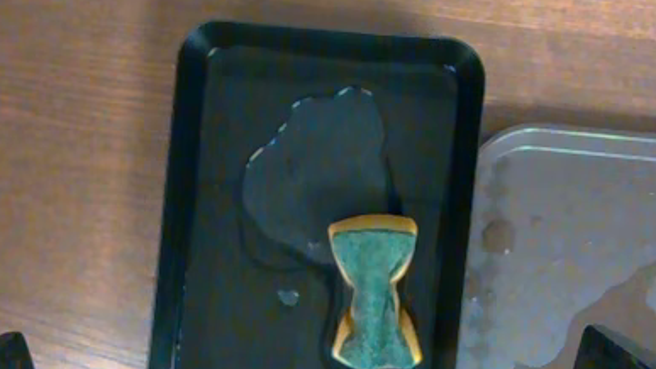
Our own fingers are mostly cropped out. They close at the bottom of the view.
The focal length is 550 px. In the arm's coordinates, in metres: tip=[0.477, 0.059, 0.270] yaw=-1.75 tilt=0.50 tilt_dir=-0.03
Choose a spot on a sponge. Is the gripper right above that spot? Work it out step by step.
Sponge: pixel (372, 239)
Spot straight below the gripper: (338, 237)
Gap right in the image ≈ 0.020 m
Gap up in the image ≈ 0.000 m
Image right, in the arm's axes = (cos(yaw), sin(yaw)) = (cos(-1.75), sin(-1.75)) = (-0.178, -0.984)
Image up, in the arm's axes = (-sin(yaw), cos(yaw)) = (0.984, -0.178)
Move = gap right × image right + gap up × image up = 0.020 × (-0.178, -0.984) + 0.000 × (0.984, -0.178) = (-0.004, -0.020) m
Target = tip + move = (0.477, 0.059) + (-0.004, -0.020) = (0.473, 0.039) m
Length of the move = √((-0.004)² + (-0.020)²) = 0.02040 m
Lined up (within 0.02 m)? 0.02040 ≥ 0.02, so no
